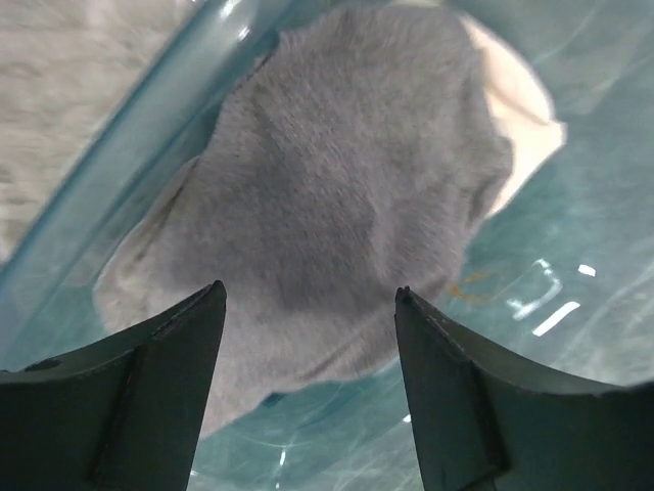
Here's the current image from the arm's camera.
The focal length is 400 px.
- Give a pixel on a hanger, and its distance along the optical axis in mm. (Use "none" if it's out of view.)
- none
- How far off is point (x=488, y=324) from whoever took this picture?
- 244 mm
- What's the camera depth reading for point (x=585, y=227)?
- 217 mm
